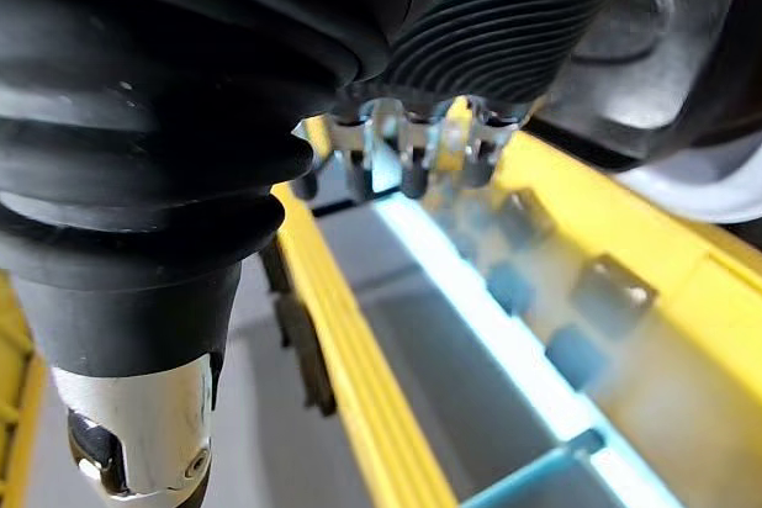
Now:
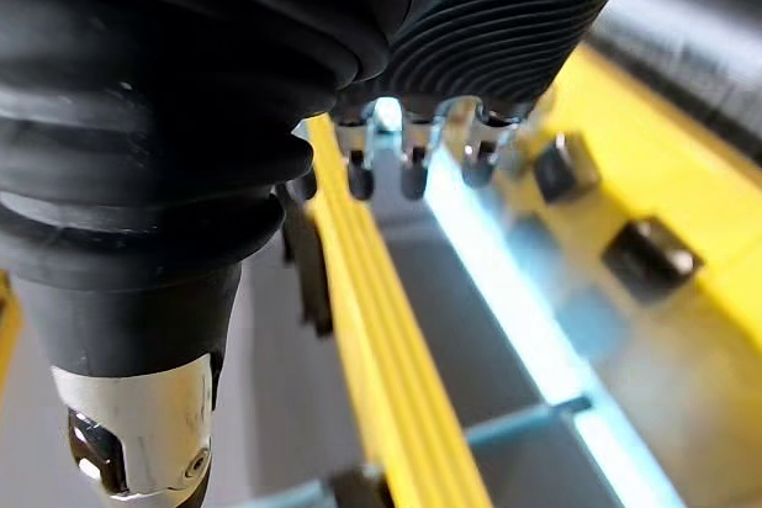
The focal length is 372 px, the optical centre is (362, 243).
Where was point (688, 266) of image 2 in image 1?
[644, 298]
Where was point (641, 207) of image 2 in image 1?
[594, 248]
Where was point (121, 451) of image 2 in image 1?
on the gripper
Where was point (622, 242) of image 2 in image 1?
[585, 281]
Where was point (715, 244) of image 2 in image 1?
[662, 277]
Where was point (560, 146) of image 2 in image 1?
[516, 201]
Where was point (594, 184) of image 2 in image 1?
[551, 231]
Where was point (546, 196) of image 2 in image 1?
[513, 244]
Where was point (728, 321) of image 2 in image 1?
[690, 344]
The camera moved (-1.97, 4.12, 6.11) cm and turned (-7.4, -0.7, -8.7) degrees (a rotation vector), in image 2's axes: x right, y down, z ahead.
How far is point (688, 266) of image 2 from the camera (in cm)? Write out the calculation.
In image 1: (644, 298)
Lens distortion: small
Without the rotation = (644, 298) rotated by (7.4, 0.7, 8.7) degrees = (638, 292)
Disparity in x = 638 - 688 = -50 px
Pixels from centre = 638 - 362 = 276 px
Depth = (focal length * move right - pixels from centre * move ahead) / disparity = (372 * (-1.97) - 276 * 6.11) / (-50) = (-732.84 - 1686.36) / (-50) = -2419.2 / (-50) = 48.4 cm
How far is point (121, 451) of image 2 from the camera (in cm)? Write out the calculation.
In image 1: it moves with the camera, so can't triangulate
Depth ~ 7.2 cm
